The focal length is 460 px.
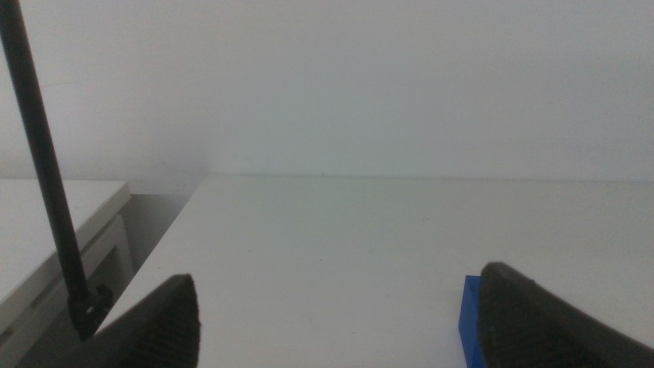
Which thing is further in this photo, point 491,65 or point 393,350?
point 491,65

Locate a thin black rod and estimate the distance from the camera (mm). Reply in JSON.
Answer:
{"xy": [46, 175], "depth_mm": 419}

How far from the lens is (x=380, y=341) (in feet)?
1.213

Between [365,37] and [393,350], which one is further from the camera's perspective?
[365,37]

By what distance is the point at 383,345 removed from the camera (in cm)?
36.7

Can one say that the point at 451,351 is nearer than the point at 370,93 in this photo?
Yes

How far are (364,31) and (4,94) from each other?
485mm

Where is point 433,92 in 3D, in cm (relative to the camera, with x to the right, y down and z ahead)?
(13.7, -11.7, 59.3)

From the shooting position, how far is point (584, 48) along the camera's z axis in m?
0.559

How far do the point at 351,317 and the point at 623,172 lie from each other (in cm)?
46.2

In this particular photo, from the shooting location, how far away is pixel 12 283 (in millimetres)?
434

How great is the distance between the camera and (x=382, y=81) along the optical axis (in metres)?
0.590

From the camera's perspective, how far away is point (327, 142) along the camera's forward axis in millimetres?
632

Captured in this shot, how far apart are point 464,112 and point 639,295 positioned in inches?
11.28

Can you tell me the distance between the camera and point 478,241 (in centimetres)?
50.2

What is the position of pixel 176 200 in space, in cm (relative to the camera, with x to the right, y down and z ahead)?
(-22.3, 2.5, 68.7)

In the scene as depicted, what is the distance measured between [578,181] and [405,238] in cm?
29.4

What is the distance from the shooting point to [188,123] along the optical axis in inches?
24.89
